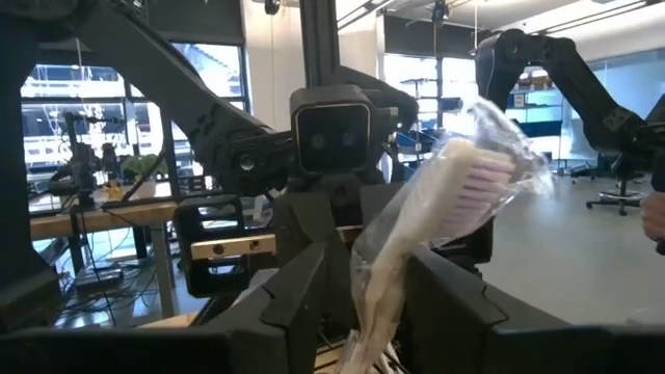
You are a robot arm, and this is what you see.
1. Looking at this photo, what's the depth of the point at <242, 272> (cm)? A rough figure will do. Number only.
20
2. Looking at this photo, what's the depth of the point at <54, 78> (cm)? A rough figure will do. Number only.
350
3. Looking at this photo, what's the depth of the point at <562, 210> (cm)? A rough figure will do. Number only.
413
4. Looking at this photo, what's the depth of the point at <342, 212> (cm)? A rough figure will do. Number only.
19
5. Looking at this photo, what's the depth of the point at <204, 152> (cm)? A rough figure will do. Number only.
26
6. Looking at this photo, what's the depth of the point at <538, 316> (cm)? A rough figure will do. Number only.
6
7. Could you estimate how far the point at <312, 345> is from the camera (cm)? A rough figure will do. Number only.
8
